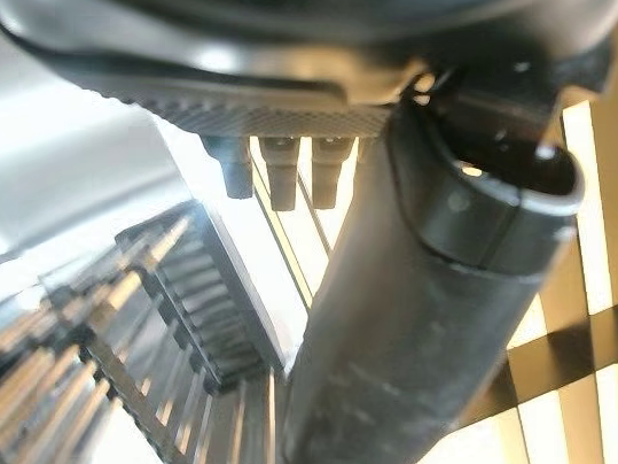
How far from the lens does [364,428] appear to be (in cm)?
7.1

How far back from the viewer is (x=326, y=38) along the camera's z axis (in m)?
0.047

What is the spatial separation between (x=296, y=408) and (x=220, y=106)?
0.069 m

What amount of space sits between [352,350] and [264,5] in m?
0.056

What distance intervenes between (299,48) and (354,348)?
5.0 centimetres

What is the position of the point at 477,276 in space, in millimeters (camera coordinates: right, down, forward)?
(25, 6, 50)

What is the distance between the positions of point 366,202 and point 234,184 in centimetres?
8.7

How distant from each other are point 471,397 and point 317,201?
94 millimetres

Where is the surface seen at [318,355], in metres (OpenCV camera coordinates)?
(0.002, 0.026, 0.073)

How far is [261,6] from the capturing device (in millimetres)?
44

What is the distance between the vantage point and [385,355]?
2.40 inches

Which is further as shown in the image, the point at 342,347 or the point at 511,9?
the point at 342,347

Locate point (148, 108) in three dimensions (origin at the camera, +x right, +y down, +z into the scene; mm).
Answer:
(-32, -24, 71)

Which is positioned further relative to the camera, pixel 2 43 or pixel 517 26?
pixel 2 43

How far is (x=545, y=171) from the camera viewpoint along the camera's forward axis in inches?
2.01

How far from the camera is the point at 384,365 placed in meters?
0.062

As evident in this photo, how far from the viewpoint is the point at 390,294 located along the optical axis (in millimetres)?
57

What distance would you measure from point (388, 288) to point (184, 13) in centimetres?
4.9

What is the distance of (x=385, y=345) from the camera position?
6.0 centimetres

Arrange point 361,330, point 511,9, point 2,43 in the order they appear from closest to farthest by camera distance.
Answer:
point 511,9, point 361,330, point 2,43

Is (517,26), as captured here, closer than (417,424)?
Yes

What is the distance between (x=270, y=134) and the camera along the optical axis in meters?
0.087

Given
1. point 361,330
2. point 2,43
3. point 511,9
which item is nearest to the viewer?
point 511,9
